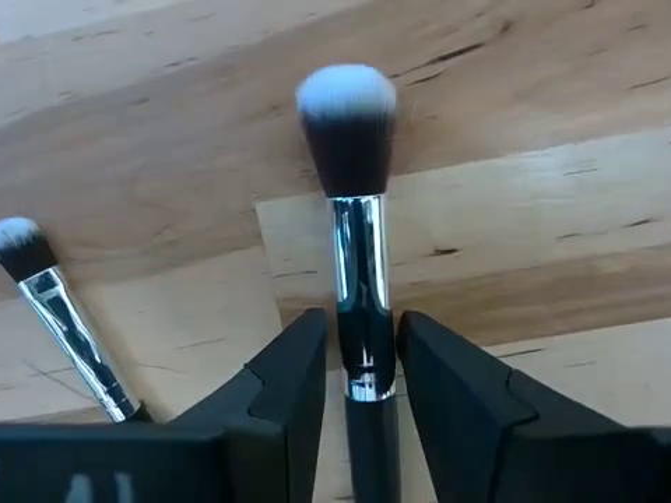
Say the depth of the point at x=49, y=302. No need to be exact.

Around 10 cm

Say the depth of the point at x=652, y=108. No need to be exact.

Around 9 cm

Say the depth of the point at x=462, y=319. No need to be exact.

Around 10 cm

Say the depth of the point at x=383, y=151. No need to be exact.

Around 8 cm

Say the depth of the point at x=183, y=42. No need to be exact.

Around 9 cm

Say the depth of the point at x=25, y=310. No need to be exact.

Around 10 cm

